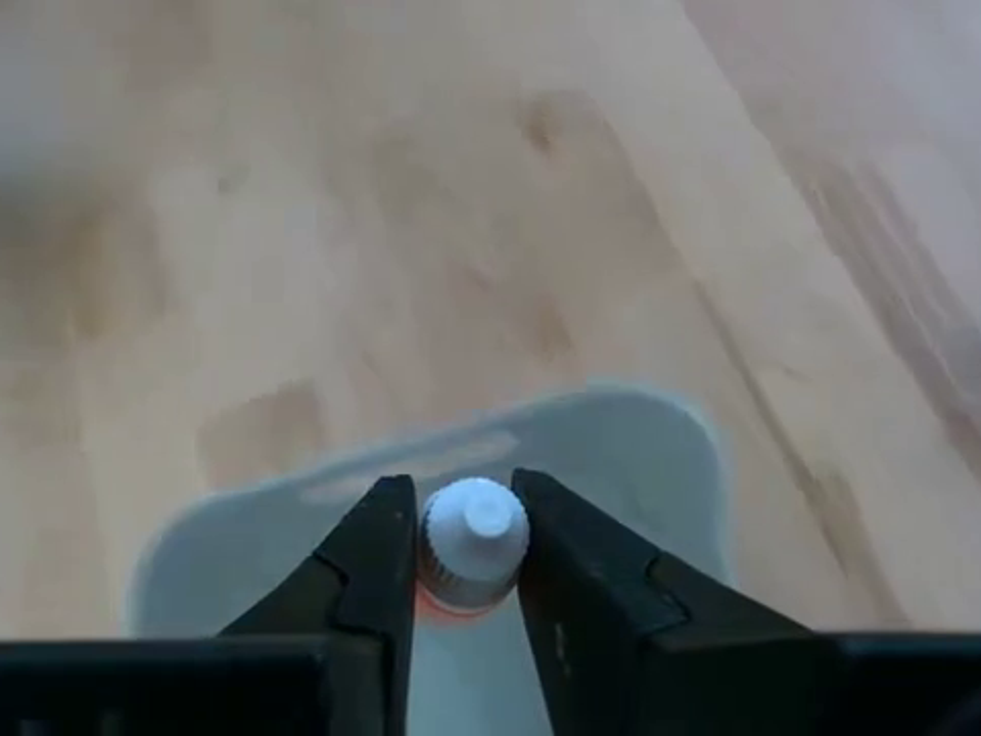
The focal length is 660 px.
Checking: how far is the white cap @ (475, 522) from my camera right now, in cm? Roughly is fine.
About 9 cm
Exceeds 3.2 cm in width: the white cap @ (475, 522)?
No
